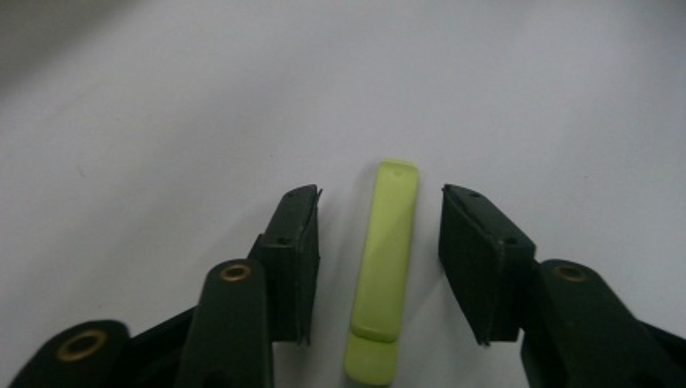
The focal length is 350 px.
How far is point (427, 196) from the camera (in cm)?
11.9
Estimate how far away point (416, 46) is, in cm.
15.0
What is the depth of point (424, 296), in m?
0.10
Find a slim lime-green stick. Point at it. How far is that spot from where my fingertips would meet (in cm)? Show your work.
Where the fingertips would meet: pixel (373, 217), depth ≈ 11.4 cm
Slim lime-green stick: pixel (384, 270), depth ≈ 9.7 cm
Forward = object depth − fingertip depth = 9.7 − 11.4 = -1.7 cm
Right of the fingertips ≈ 0.2 cm
Down from the fingertips ≈ 1.4 cm
Distance = √(forward² + right² + down²) = √((-1.7)² + 0.2² + 1.4²) = 2.2 cm
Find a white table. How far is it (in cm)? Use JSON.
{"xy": [162, 122], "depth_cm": 12.9}
